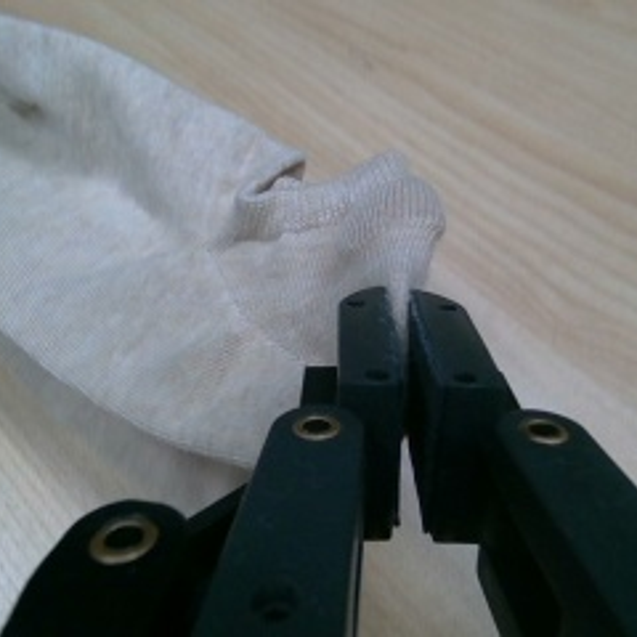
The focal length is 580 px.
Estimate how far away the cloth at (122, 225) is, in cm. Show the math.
Actual size ≈ 8.9 cm
Edge pixels: (57, 399), (175, 86)
Size in the image = √((175 − 57)² + (399 − 86)²) = 335 px
Distance from the camera = focal length × actual size ÷ size in the image = 580 × 8.9 ÷ 335 = 15.4 cm
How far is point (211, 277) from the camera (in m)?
0.14
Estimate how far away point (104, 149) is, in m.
0.15
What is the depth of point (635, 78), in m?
0.24
